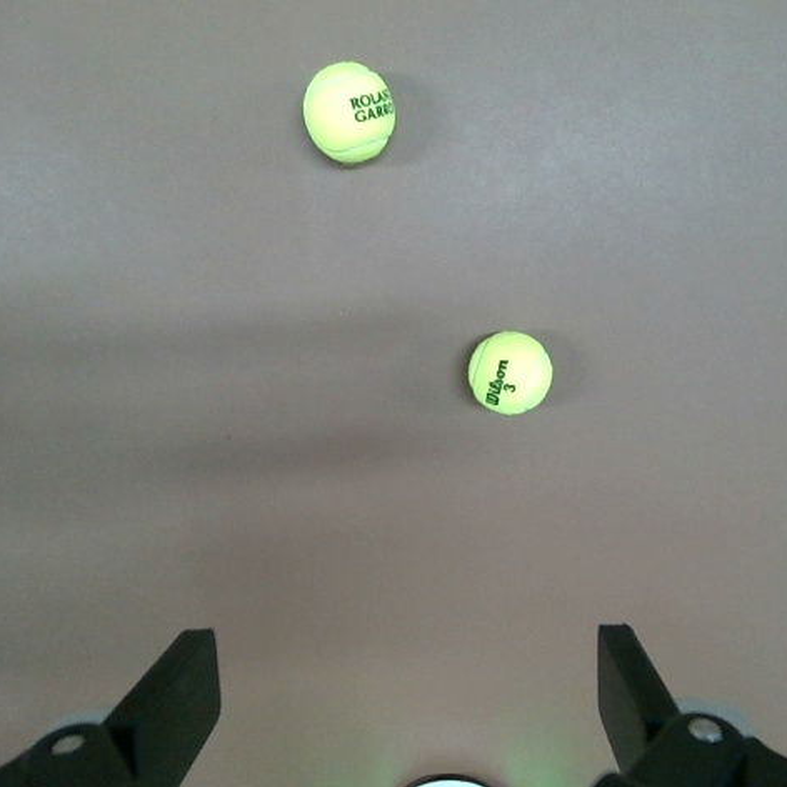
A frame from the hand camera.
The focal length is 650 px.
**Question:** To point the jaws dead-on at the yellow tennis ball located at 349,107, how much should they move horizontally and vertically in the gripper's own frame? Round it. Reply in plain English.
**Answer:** The in-plane displacement from the gripper axis to the yellow tennis ball located at 349,107 amounts to 6 cm to the left and 24 cm up.

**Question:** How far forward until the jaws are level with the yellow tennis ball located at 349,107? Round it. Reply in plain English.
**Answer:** The along-axis distance from the fingertips to the yellow tennis ball located at 349,107 works out to 33 cm.

